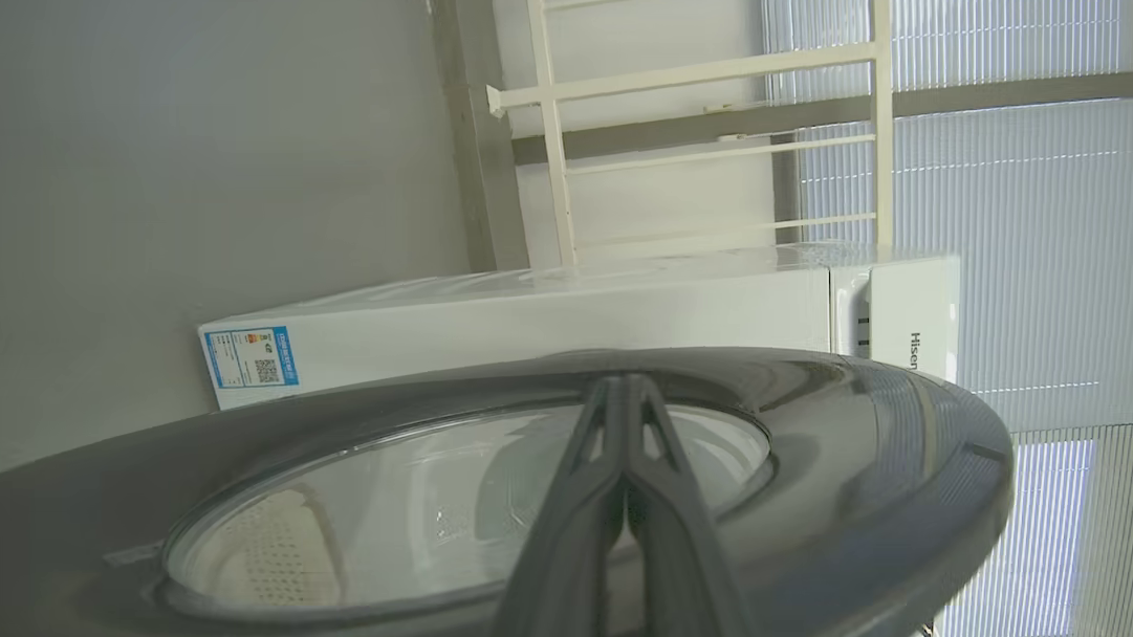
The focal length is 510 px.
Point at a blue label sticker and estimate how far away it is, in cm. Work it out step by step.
Location: (248, 350)
Edge pixels: (249, 329), (253, 387)
Span in pixels = √((253 - 249)² + (387 - 329)²) = 58 px
True span ≈ 6.4 cm
Depth = focal length · true span / span in pixels = 510 · 6.4 / 58 = 56.3 cm
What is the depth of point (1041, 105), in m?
1.067
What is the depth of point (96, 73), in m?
0.446
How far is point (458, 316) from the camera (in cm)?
49.4
